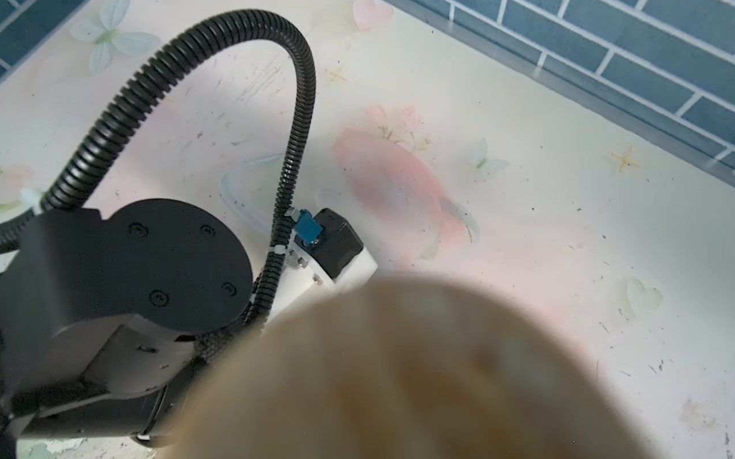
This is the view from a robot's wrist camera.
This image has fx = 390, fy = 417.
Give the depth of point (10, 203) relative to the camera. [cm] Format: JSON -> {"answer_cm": 45.4}
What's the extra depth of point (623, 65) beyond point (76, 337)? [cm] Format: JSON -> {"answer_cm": 25.5}
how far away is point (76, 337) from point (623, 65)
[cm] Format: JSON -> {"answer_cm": 48.5}
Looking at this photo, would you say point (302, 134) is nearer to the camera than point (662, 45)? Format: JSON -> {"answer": true}
